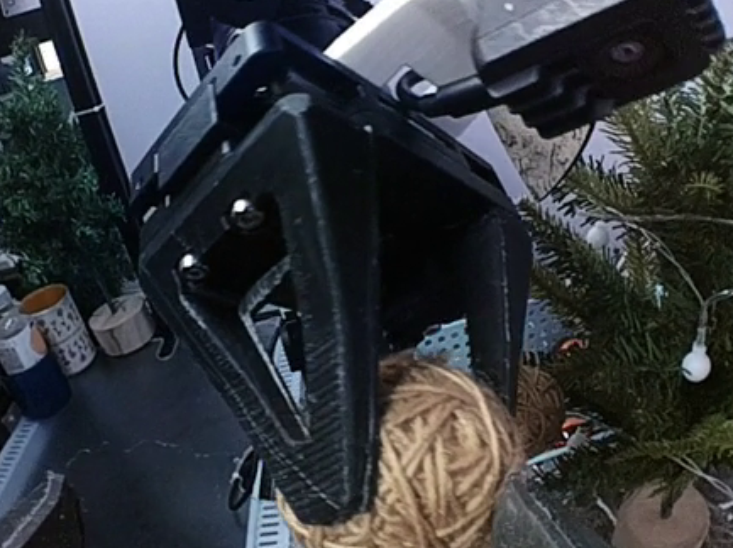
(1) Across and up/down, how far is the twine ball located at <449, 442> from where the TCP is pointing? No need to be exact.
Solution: 0.03 meters to the right, 0.01 meters up
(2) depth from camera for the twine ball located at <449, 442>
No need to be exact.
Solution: 0.10 meters
